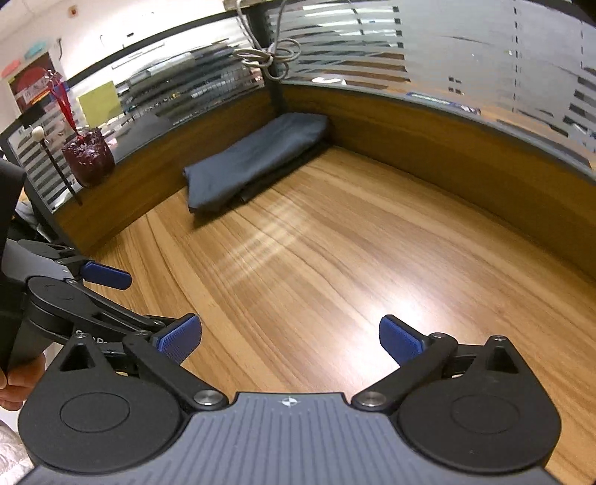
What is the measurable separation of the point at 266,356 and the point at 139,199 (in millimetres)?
443

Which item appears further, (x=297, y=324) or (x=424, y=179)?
(x=424, y=179)

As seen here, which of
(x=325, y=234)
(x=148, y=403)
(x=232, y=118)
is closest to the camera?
(x=148, y=403)

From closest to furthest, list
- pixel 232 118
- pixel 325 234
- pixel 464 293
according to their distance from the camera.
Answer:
pixel 464 293 < pixel 325 234 < pixel 232 118

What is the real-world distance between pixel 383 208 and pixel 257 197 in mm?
226

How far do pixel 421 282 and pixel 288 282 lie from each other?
16.5cm

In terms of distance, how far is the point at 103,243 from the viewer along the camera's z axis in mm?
499

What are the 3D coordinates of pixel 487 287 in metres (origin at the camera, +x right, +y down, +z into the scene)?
(0.227, 0.036, 0.282)

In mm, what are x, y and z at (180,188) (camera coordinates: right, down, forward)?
(-273, -154, 571)

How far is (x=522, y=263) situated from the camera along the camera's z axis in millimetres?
286

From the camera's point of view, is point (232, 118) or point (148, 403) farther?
point (232, 118)

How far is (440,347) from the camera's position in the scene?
81mm

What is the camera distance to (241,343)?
12.13 inches

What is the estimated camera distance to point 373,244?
14.38 inches

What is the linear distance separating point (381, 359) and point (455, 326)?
0.301ft

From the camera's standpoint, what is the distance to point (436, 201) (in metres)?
0.40

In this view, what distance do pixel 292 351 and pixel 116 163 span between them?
0.49 metres

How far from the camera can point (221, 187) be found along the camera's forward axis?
443 mm

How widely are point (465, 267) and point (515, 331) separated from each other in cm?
10.7

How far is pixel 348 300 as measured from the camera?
1.042 feet

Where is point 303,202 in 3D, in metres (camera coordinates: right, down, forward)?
(0.003, -0.091, 0.456)

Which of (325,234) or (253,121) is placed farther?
(253,121)

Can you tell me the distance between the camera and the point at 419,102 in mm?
355
